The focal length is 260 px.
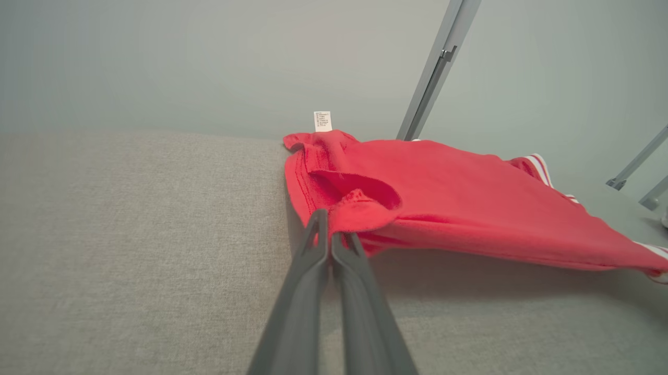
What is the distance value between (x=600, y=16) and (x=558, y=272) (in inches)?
29.55

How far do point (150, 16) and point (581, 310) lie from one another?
70.6cm

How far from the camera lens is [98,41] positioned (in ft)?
1.41

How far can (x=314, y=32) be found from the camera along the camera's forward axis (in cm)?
49.9

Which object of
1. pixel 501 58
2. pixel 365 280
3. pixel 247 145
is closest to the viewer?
pixel 365 280

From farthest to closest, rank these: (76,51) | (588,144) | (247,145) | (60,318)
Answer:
(588,144), (76,51), (247,145), (60,318)

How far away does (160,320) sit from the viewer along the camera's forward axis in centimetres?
13.9

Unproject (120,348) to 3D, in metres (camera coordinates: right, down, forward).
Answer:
(-0.109, 0.076, 0.126)

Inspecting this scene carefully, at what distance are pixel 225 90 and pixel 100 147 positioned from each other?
0.32 metres

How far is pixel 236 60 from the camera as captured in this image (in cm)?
50.1

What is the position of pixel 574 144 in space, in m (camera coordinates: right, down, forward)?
(0.808, -0.185, 0.833)

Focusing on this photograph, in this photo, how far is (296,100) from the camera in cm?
57.7

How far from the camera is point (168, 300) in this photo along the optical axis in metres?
0.15

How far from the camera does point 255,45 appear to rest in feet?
1.61

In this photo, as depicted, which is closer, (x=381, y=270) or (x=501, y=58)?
(x=381, y=270)

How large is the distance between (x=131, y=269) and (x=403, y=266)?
189 mm

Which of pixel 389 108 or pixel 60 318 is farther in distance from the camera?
pixel 389 108

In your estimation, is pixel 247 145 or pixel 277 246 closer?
pixel 277 246

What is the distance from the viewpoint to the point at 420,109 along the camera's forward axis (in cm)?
66.9

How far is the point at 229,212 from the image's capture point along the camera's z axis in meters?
0.21

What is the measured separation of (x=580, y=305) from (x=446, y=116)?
58.6 cm

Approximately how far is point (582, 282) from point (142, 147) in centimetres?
46.6

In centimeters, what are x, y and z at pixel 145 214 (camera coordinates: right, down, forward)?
(-14.6, 1.2, 19.5)
